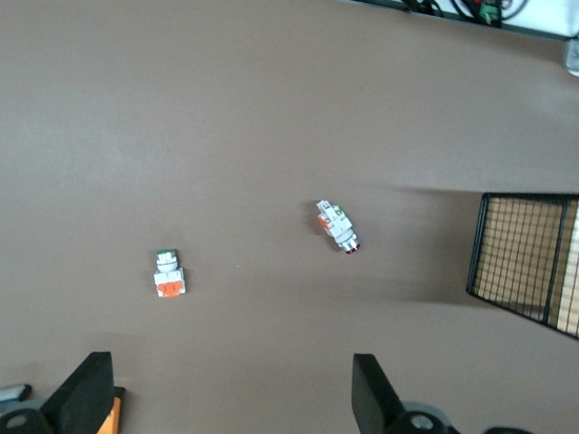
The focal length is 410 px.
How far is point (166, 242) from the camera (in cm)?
58.5
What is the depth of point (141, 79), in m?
0.564
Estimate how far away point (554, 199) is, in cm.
48.2
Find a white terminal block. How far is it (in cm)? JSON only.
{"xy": [333, 218], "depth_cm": 56.3}
